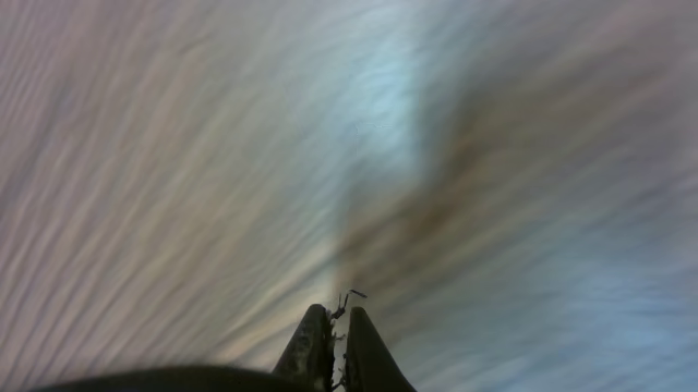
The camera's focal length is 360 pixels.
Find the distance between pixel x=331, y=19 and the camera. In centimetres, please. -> Approx. 10.4 centimetres
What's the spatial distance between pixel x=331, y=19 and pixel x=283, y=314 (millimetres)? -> Approx. 104 millimetres
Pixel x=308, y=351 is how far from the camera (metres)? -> Approx. 0.068 metres
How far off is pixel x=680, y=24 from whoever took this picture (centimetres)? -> Approx. 8.3 centimetres
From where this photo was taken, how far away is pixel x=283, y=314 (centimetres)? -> Approx. 13.4 centimetres
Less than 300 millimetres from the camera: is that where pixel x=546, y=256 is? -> Yep
